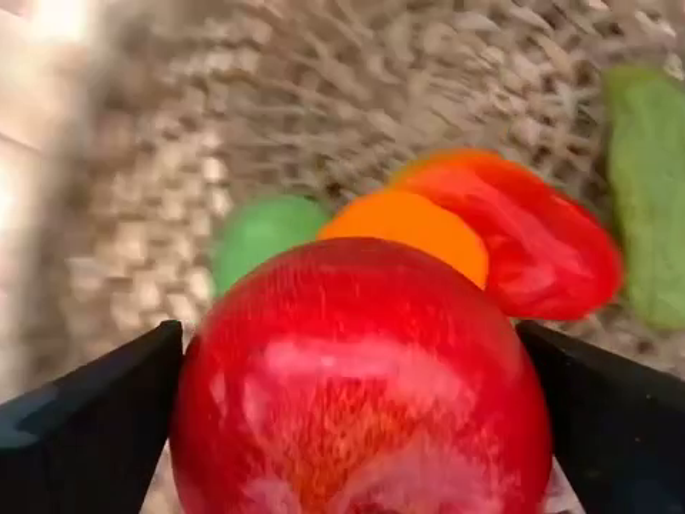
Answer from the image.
In this image, how far are the gripper's fingertips from the red apple located at (363,384)?
approx. 3.6 cm
